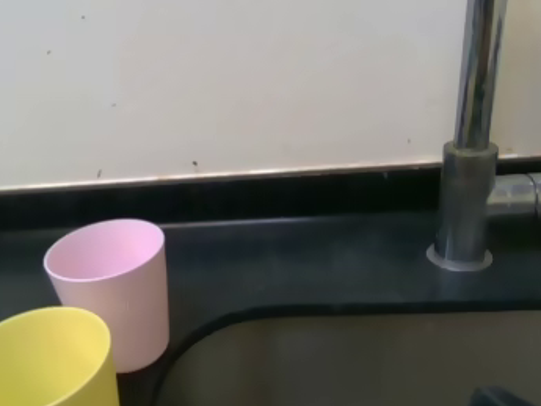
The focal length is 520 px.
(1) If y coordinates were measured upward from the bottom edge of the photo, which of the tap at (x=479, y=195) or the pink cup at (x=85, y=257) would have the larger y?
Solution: the tap
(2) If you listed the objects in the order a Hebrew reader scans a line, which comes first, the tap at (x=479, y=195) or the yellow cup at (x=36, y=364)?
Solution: the tap
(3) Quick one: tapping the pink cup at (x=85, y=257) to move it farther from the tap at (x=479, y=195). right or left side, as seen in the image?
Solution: right
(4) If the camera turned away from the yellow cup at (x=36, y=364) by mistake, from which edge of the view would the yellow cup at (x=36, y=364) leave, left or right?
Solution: left
